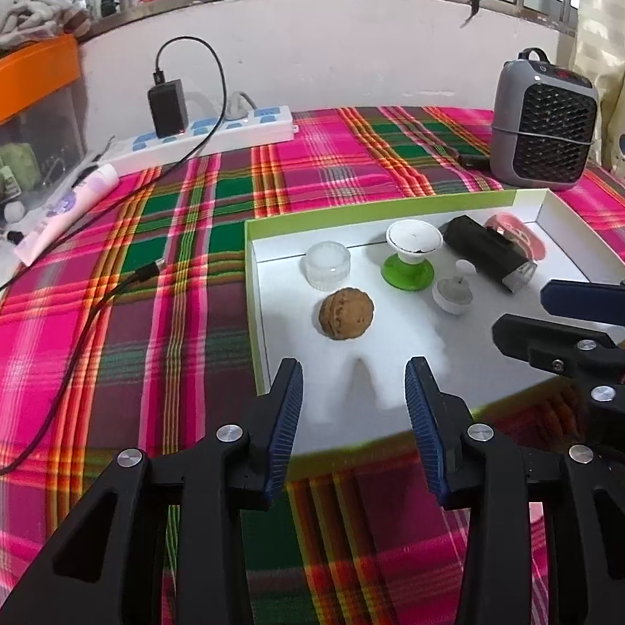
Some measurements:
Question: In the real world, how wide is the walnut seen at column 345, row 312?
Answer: about 29mm

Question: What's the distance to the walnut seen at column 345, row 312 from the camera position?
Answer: about 168mm

